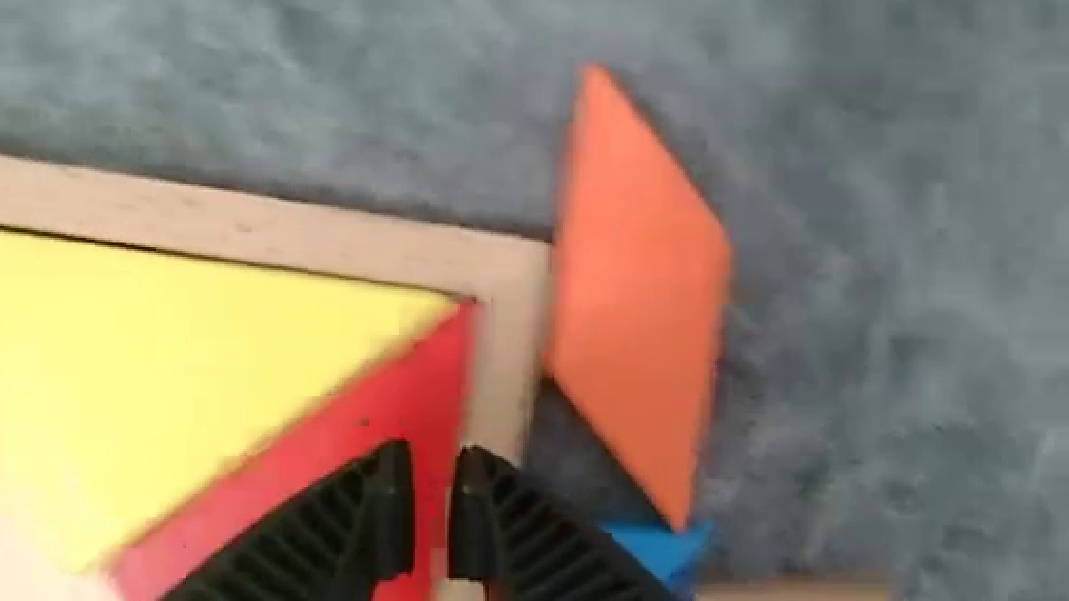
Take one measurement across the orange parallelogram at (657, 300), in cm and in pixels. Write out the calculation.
Physical size: about 2.7 cm
Edges: (551, 286), (721, 309)
Apparent size = sqrt((721 - 551)^2 + (309 - 286)^2) = 172 px
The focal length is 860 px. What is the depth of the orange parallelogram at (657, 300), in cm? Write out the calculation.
Distance = focal length * physical size / apparent size = 860 * 2.7 / 172 = 13.5 cm
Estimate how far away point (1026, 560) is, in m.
0.152
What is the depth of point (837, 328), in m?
0.146
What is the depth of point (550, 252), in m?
0.136
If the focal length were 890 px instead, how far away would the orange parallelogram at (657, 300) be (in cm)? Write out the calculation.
Distance = focal length * physical size / apparent size = 890 * 2.7 / 172 = 14.0 cm
